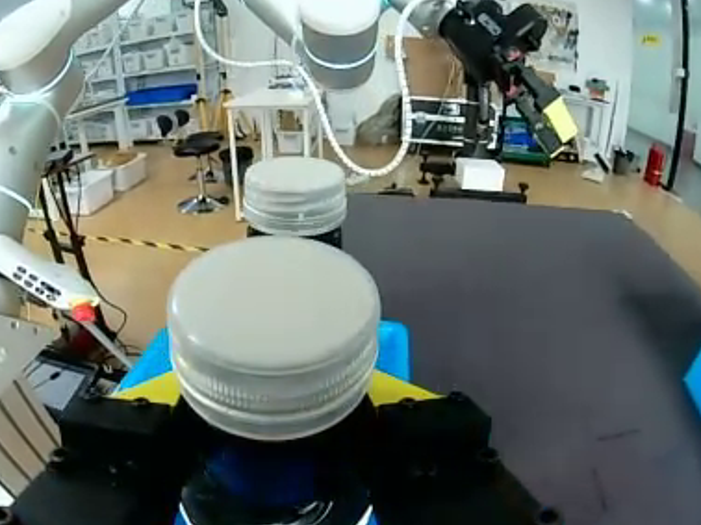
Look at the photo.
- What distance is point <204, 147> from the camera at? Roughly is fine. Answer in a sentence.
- Point <204, 147> appears at a camera distance of 233 cm.
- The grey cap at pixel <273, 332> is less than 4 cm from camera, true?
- No.
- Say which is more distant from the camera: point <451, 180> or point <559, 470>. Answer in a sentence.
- Comparing point <559, 470> and point <451, 180>, the more distant object is point <451, 180>.
